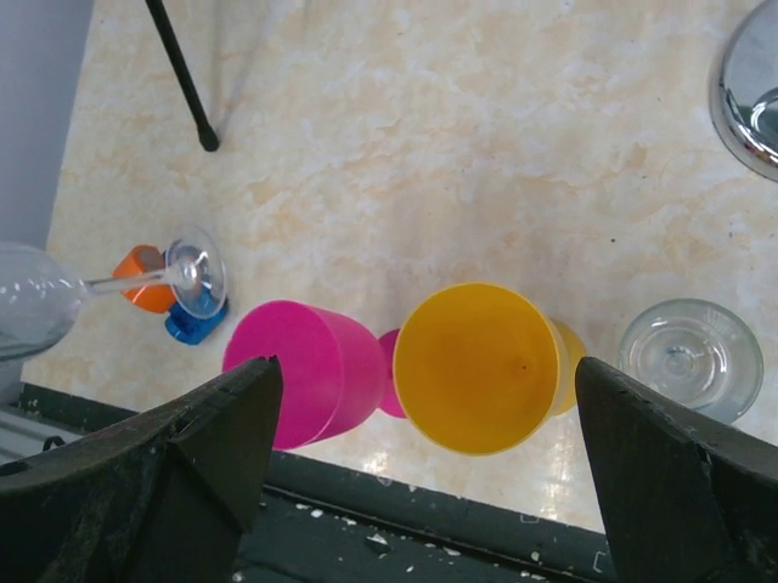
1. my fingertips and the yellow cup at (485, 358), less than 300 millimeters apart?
yep
